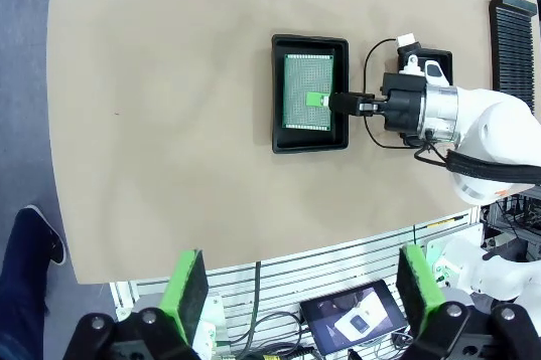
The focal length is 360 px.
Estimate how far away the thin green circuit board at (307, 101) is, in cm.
61.8
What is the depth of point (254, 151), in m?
0.592
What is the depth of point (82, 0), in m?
0.445
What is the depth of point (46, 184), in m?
1.177
